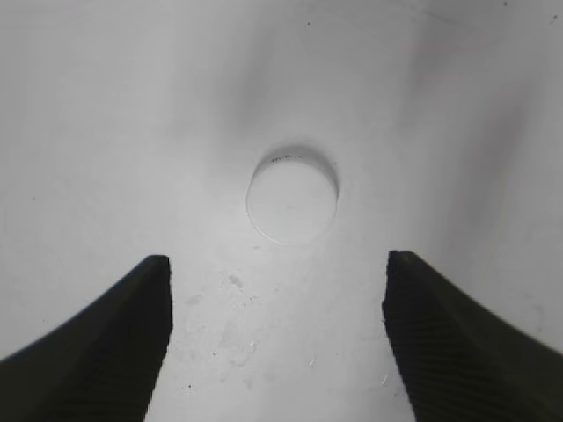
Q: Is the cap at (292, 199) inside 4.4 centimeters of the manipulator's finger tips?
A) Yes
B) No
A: B
